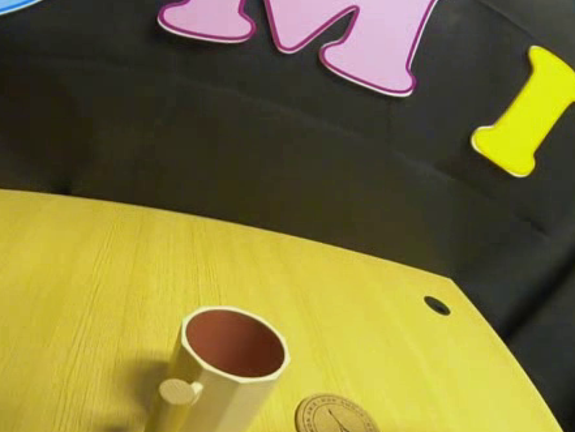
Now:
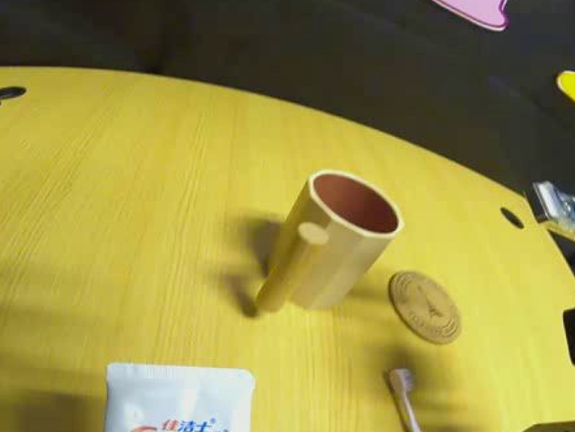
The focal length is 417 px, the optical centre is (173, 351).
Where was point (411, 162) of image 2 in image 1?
[323, 264]
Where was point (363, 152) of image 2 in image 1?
[271, 260]
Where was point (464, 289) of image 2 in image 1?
[384, 398]
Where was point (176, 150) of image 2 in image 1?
[71, 284]
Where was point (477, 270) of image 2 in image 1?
[399, 374]
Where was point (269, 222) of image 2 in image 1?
[159, 363]
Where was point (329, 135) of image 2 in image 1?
[236, 247]
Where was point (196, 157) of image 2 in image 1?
[91, 291]
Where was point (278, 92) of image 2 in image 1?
[184, 208]
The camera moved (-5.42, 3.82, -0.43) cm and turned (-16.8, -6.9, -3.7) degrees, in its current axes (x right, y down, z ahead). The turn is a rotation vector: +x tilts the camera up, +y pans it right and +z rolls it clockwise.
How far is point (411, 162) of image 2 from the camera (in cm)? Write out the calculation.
In image 1: (323, 264)
Lens distortion: too large to triangulate
Depth ≈ 52.2 cm
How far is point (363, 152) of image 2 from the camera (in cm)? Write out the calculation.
In image 1: (271, 260)
Lens distortion: too large to triangulate
Depth ≈ 50.0 cm
